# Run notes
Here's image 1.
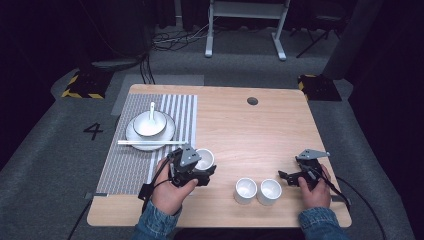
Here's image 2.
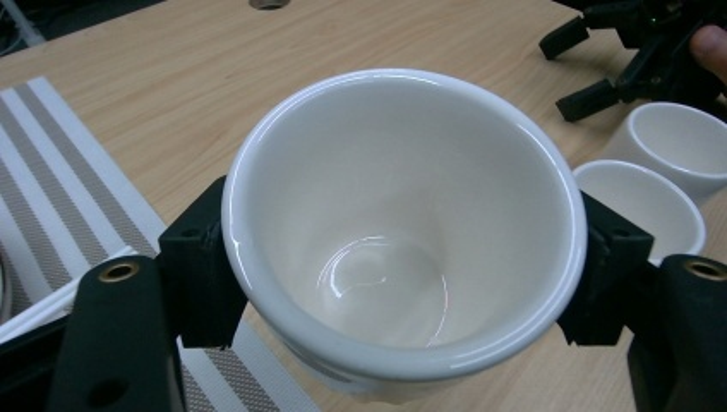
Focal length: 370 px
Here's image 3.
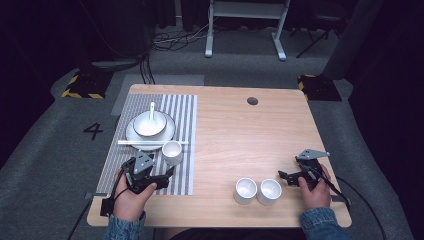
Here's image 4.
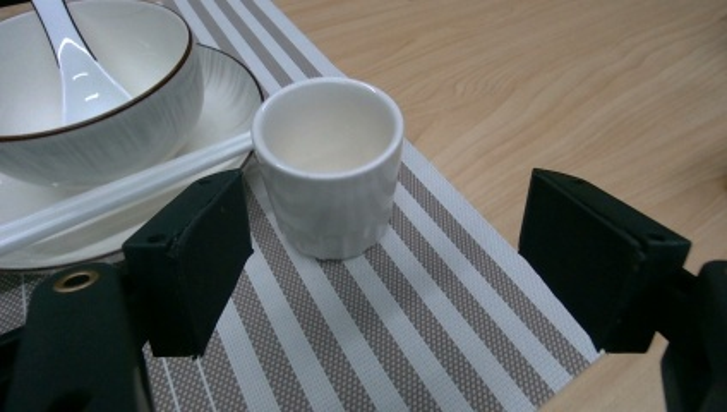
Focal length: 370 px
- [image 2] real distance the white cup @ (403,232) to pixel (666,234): 15 cm
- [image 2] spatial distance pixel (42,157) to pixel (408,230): 31 cm
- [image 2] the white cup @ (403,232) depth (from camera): 13 cm
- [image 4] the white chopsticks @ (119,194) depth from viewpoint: 17 cm
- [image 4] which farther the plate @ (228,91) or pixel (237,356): The plate @ (228,91)
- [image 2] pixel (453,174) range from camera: 10 cm
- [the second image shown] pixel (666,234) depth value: 19 cm
